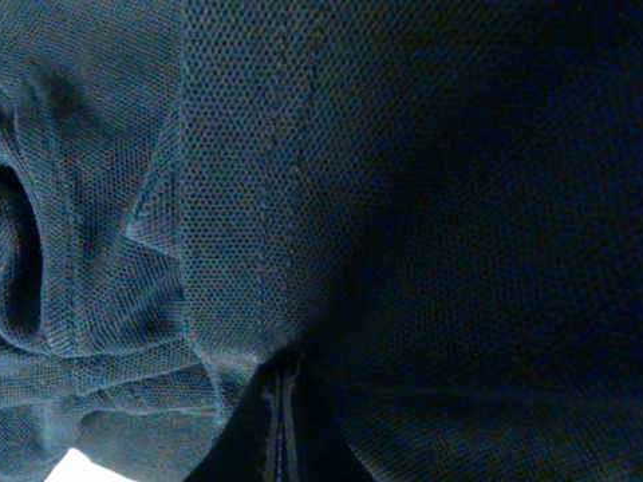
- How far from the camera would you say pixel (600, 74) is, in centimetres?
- 7.2 centimetres.
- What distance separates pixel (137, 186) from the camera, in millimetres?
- The camera is 87 millimetres from pixel (137, 186).
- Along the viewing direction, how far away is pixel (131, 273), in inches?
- 3.5 inches or so.
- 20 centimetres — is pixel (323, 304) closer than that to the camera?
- Yes
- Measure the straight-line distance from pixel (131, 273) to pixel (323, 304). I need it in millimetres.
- Best guess: 41 millimetres.
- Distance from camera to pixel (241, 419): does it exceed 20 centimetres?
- No
